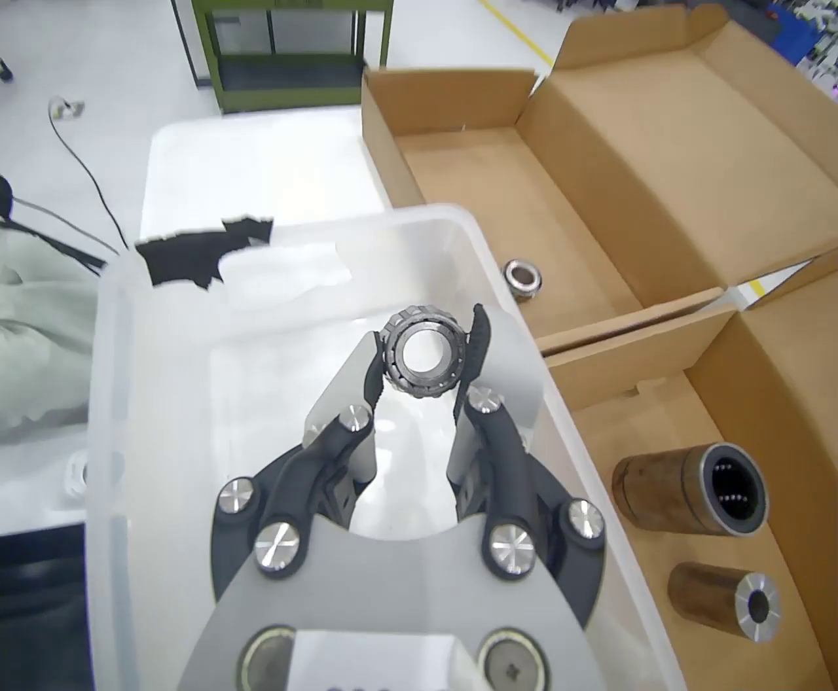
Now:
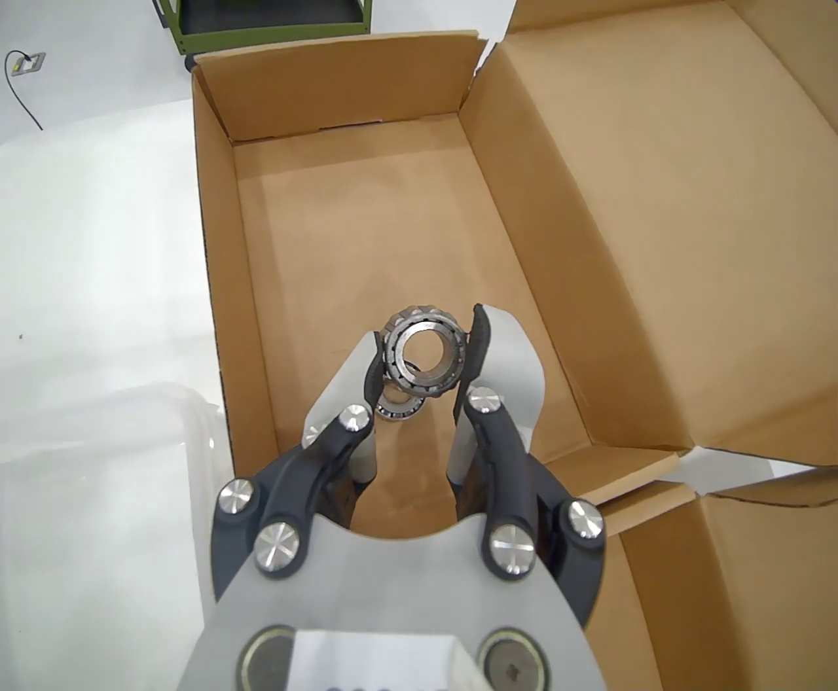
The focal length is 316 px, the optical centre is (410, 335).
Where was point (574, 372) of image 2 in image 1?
[632, 272]
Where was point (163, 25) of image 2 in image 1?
[199, 84]
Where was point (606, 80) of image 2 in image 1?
[620, 97]
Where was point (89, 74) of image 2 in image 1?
[125, 123]
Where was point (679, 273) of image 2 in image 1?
[690, 195]
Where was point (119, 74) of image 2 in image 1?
[155, 124]
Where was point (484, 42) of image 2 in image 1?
[537, 76]
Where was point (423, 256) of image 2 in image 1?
[512, 208]
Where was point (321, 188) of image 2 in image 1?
[433, 166]
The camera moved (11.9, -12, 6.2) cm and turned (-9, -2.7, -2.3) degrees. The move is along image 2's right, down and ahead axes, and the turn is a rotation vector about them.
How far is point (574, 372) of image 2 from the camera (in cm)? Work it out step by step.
Same point in image 1: (632, 272)
Lens distortion: too large to triangulate
Depth ~ 20.8 cm
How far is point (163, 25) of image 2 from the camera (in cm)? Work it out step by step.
Same point in image 1: (199, 84)
Lens distortion: too large to triangulate
Depth ~ 110.2 cm
